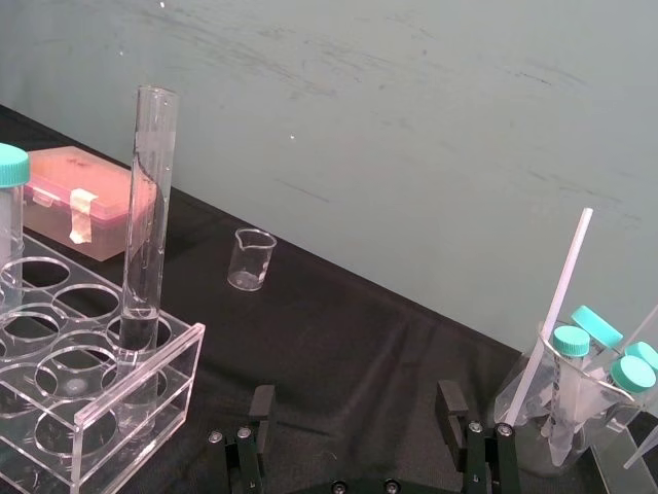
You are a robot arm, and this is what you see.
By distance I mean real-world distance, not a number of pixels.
Euclidean the spot at pixel (94, 455)–the spot at pixel (565, 472):
13.0 inches
estimated depth of the spot at pixel (408, 313):
17.6 inches
less depth (the spot at pixel (94, 455) vs the spot at pixel (312, 60)):
the spot at pixel (94, 455)
the spot at pixel (630, 40) camera distance:
21.5 inches
the spot at pixel (565, 472) camera range:
12.4 inches
the spot at pixel (311, 311) or the spot at pixel (211, 420) in front:
the spot at pixel (211, 420)
the spot at pixel (408, 313) / the spot at pixel (211, 420) distance:
9.9 inches
